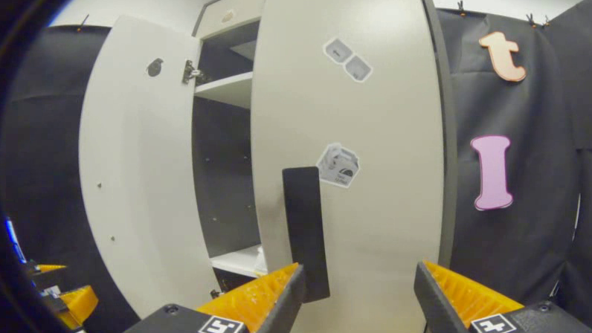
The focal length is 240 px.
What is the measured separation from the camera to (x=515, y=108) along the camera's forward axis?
22.80 inches

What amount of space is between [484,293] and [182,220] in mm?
508

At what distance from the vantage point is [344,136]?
26.9 cm

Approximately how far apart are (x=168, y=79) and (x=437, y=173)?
1.729 feet

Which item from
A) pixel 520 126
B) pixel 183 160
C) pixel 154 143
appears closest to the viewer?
pixel 154 143

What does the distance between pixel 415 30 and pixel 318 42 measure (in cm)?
15.0

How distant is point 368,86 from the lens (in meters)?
0.266

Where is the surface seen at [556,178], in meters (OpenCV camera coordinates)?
(0.976, 0.041, 0.484)

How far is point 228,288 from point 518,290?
1.181 m

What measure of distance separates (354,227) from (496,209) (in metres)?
0.764

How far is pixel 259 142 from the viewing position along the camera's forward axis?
0.254 m

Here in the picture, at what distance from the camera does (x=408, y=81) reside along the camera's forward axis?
26.8 centimetres

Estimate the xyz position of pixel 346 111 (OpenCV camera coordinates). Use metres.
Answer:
(0.057, -0.073, 0.266)

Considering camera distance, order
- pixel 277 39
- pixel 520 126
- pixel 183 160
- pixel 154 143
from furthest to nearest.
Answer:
1. pixel 520 126
2. pixel 183 160
3. pixel 154 143
4. pixel 277 39

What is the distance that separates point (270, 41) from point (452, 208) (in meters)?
0.363

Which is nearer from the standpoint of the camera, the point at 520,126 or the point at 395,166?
the point at 395,166

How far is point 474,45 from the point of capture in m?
0.649

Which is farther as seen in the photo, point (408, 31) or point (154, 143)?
point (154, 143)

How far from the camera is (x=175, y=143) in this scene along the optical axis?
0.451m

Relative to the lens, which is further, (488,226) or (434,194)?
(488,226)

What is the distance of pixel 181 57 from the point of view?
0.430 meters

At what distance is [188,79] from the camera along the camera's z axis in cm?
46.2

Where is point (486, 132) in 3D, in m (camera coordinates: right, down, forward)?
(0.689, -0.155, 0.658)
